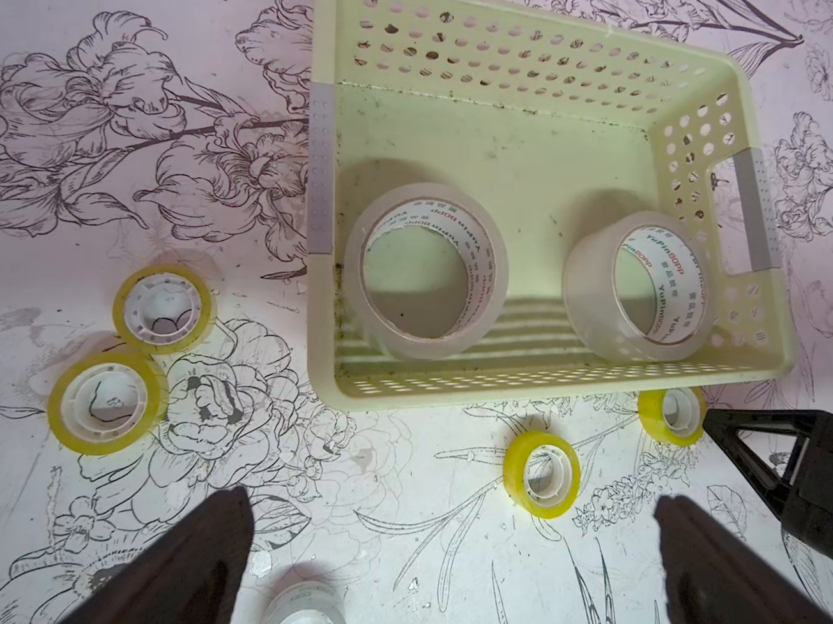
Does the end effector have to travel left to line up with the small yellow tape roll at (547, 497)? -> No
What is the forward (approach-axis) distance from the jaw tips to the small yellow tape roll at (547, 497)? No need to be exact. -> Roughly 5 in ahead of the tips.
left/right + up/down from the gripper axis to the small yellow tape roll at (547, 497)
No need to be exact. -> Move the gripper 2 in right and 6 in down.
